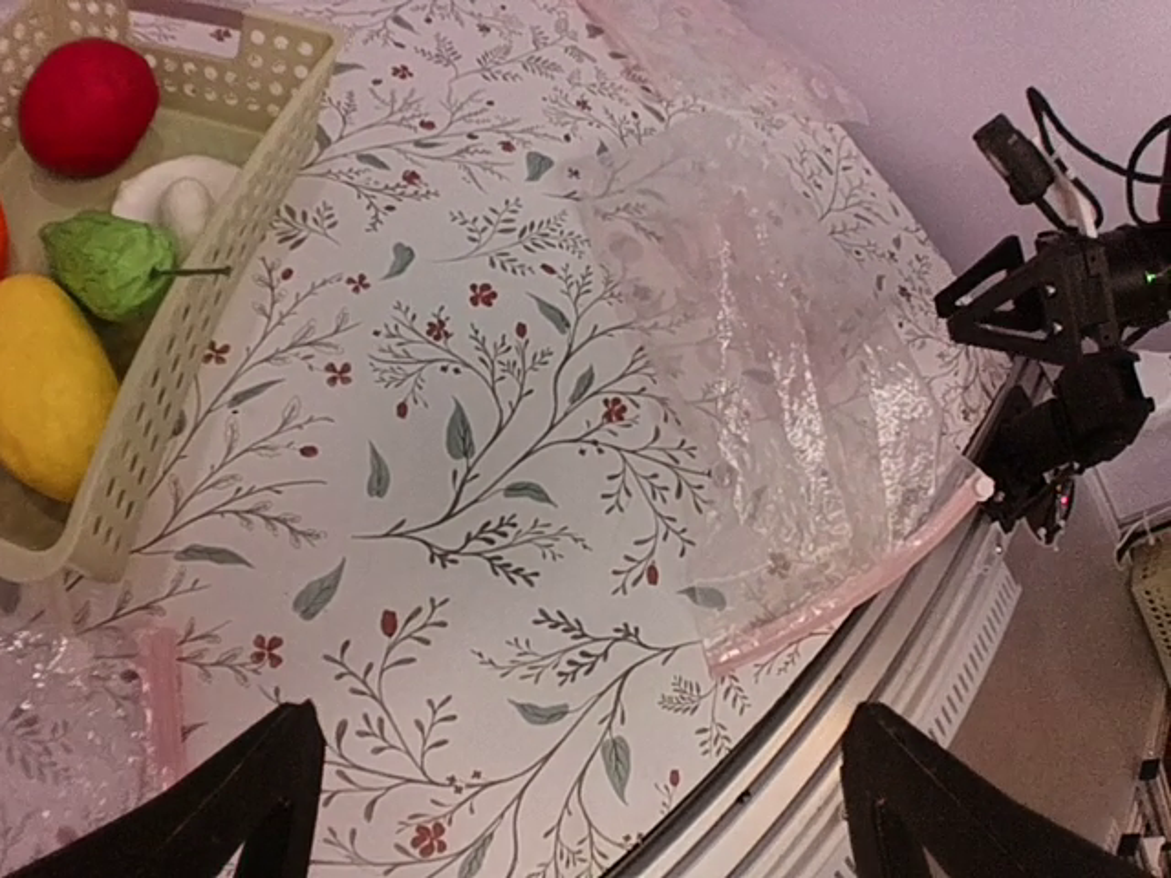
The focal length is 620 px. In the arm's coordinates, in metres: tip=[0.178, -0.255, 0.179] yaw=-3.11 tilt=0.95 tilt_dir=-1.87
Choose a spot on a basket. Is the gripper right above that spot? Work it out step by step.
Basket: pixel (246, 108)
Going straight down, the gripper lands at: (411, 712)
Gap right in the picture ~ -0.145 m
Gap up in the picture ~ 0.307 m
Picture right, in the arm's axes = (cos(yaw), sin(yaw)) = (cos(-3.11), sin(-3.11)) = (-1.000, -0.032)
Picture up, in the arm's axes = (-sin(yaw), cos(yaw)) = (0.032, -1.000)
Move = gap right * picture right + gap up * picture up = -0.145 * (-1.000, -0.032) + 0.307 * (0.032, -1.000) = (0.155, -0.302) m
New position = tip + move = (0.178, -0.255) + (0.155, -0.302) = (0.333, -0.557) m
Distance to move = sqrt(0.155**2 + (-0.302)**2) = 0.339 m
Lined up (within 0.02 m)? 0.339 >= 0.02, so no
